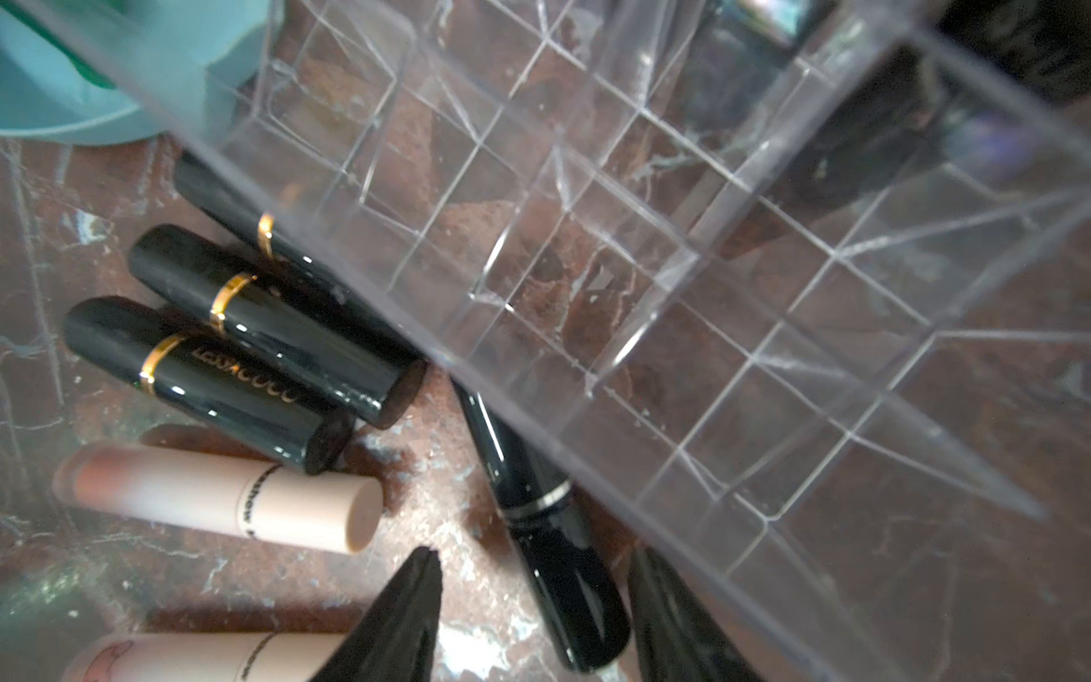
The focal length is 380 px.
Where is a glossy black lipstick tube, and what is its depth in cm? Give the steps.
Location: (573, 586)
Edges: (509, 533), (576, 505)
Apparent size = √((576 - 509)² + (533 - 505)²) = 73 px
Real size ≈ 1.7 cm
Depth = focal length · real size / apparent size = 380 · 1.7 / 73 = 8.8 cm
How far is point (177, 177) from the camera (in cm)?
9.8
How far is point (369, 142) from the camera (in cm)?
10.6
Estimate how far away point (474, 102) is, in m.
0.101
